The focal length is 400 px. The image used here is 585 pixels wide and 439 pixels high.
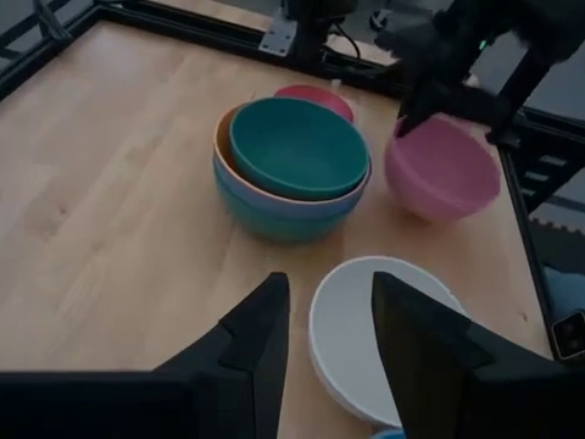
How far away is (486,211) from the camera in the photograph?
567mm

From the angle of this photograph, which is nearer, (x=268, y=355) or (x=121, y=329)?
(x=268, y=355)

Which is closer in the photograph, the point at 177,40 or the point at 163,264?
the point at 163,264

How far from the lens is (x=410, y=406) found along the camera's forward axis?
0.265ft

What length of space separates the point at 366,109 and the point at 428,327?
25.57 inches

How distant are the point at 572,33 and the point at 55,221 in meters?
0.546

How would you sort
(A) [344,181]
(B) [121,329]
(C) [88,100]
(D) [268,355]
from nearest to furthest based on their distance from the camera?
1. (D) [268,355]
2. (B) [121,329]
3. (A) [344,181]
4. (C) [88,100]

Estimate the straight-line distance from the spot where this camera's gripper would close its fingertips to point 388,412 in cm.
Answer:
26.1

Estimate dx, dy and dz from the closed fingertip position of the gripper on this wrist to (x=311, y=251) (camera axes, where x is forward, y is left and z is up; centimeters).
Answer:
(35.2, -1.0, -1.8)

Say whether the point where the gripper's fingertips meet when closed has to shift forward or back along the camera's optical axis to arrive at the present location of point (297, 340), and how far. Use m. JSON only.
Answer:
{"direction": "forward", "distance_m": 0.280}

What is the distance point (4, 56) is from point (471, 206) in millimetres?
2128

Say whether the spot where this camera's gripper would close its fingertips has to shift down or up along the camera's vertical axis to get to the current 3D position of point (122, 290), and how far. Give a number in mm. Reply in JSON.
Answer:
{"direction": "down", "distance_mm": 50}

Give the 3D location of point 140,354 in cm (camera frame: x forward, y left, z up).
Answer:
(35.4, 13.6, -12.1)

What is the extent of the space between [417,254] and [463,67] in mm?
219

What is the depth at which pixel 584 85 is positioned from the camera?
2.707 m

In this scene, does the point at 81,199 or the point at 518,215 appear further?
the point at 518,215

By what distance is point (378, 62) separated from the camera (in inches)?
31.07

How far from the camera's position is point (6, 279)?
37.4 centimetres

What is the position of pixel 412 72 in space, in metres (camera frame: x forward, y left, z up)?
(0.433, -0.133, 0.162)

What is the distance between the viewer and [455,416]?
0.207 ft

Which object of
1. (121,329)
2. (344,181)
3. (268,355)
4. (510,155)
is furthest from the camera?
(510,155)

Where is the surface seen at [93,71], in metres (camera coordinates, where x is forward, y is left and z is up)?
(0.600, 0.301, 0.224)

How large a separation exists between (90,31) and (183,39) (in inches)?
5.93

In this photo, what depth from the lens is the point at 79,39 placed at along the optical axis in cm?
64.7

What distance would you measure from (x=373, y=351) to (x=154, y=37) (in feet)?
2.074

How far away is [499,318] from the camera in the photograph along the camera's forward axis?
450mm

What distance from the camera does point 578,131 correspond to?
74.7cm
